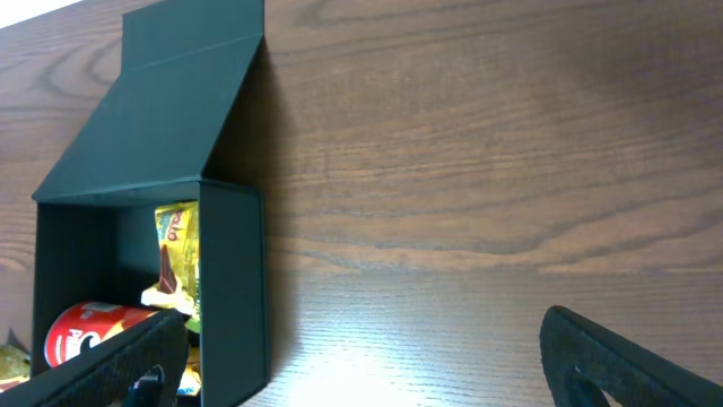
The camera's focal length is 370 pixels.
Order the surface at column 128, row 103 and the surface at column 488, row 124 by distance to the camera: which is closest? Answer in a sentence.
Answer:
The surface at column 488, row 124 is in front.
Order the surface at column 332, row 371 and the surface at column 583, row 190 by distance to the camera: which is closest? Answer in a sentence.
Answer:
The surface at column 583, row 190 is in front.
Order the surface at column 234, row 165 and the surface at column 398, row 375 by distance to the camera: which is closest? Answer in a sentence.
Answer:
The surface at column 398, row 375 is in front.
Checking: how far is the surface at column 307, row 243 from my camera right now? I need it in centimetres. Tell me briefly.
Answer:
33.2 cm, roughly.
